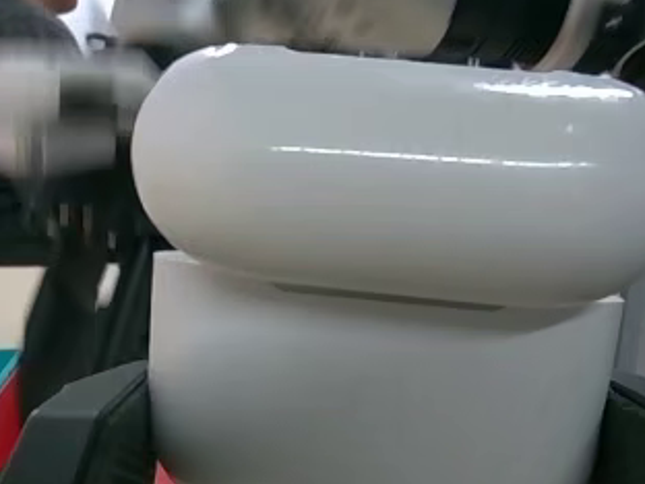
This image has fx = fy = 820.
**I want to know how far the spot at pixel (455, 104) is from the camera.**
0.078 metres

**At what distance from the camera does the spot at pixel (524, 317) appear?**
0.082 metres

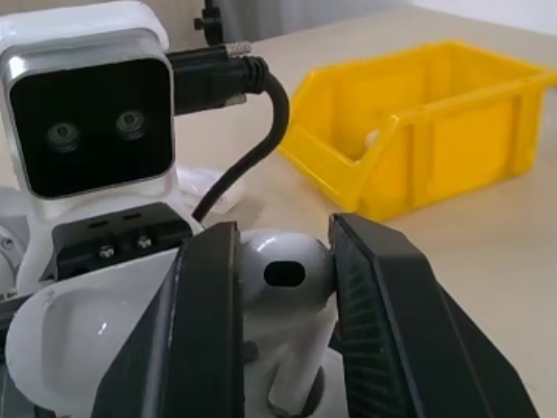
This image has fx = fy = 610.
**I want to know how far the case @ (86, 339) is from the camera.**
0.101 metres

**At what distance from the camera does the spot at pixel (180, 334) appear?**
0.067 metres

